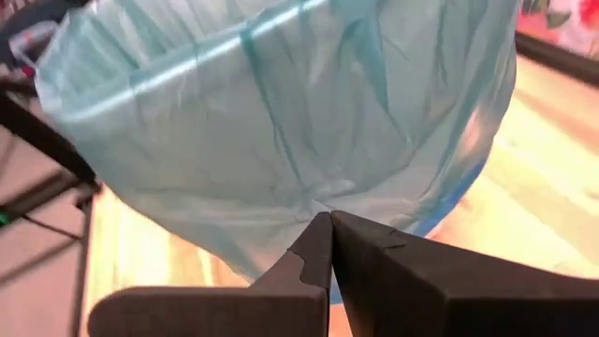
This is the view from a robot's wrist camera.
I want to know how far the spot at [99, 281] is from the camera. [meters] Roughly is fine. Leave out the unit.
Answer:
0.44
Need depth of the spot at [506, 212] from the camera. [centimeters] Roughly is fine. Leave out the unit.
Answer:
32
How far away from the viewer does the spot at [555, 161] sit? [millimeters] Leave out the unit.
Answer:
334
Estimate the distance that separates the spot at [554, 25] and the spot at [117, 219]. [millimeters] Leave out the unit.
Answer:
1591
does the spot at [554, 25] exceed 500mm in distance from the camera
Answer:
yes
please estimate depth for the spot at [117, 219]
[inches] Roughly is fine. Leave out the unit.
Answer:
20
